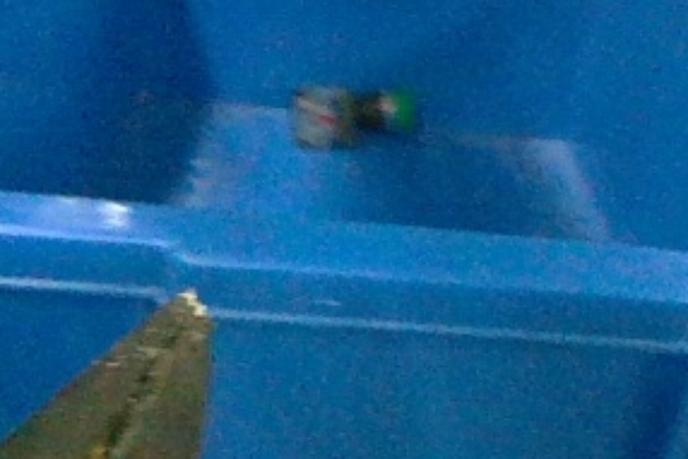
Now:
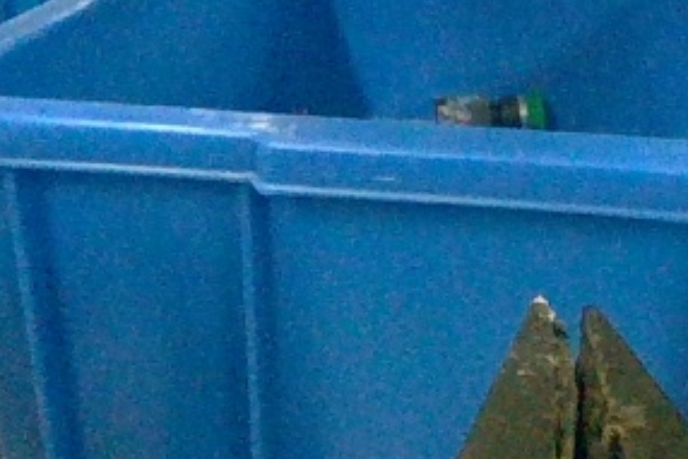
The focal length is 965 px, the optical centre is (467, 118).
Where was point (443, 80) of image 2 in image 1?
[299, 63]
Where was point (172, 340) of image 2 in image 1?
out of view
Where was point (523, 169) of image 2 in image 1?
[485, 296]
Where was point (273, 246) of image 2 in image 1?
hidden
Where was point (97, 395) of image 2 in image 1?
out of view
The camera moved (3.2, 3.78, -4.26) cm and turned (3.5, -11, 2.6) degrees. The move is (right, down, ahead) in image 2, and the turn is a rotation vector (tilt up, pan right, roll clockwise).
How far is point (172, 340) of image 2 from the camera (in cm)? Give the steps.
Same point in image 1: out of view, so can't triangulate
Depth ~ 29.1 cm
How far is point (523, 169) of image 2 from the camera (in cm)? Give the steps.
Same point in image 1: (485, 296)
Lens distortion: small
Without the rotation = (485, 296) rotated by (-3.5, 11, -2.6) degrees = (685, 357)
Parallax in y = 357 - 169 = 188 px
Pixels from centre = 357 - 118 = 239 px
Depth = (focal length * move down - pixels from centre * move ahead) / parallax = (965 * 3.78 - 239 * (-4.26)) / 188 = (3647.7 - (-1018.14)) / 188 = 4665.84 / 188 = 24.8 cm
